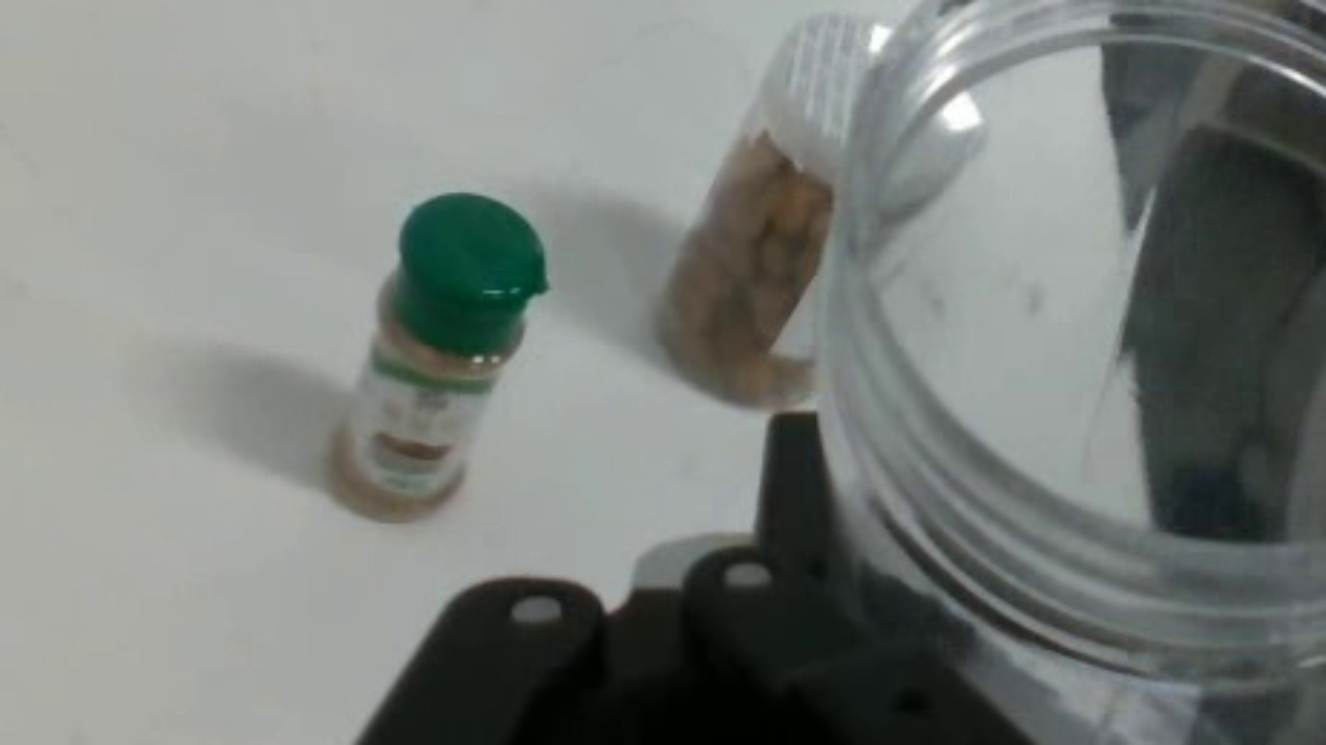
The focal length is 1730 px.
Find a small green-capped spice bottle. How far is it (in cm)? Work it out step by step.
Location: (464, 286)
Edges: (374, 339), (494, 379)
Size in pixels = √((494 − 374)² + (379 − 339)²) = 126 px
Real size ≈ 3.2 cm
Distance from the camera = focal length × real size ÷ size in pixels = 1730 × 3.2 ÷ 126 = 43.9 cm
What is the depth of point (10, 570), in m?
0.439
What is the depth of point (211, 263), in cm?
52.2
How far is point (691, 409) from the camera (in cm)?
55.4
